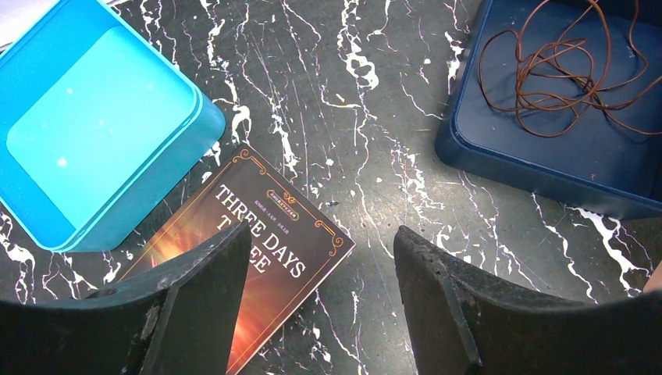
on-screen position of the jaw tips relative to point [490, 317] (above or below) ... above
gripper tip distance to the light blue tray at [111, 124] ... 30.7 centimeters
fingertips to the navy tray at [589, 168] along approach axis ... 12.0 centimeters
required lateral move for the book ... left
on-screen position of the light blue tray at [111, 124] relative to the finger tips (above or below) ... above
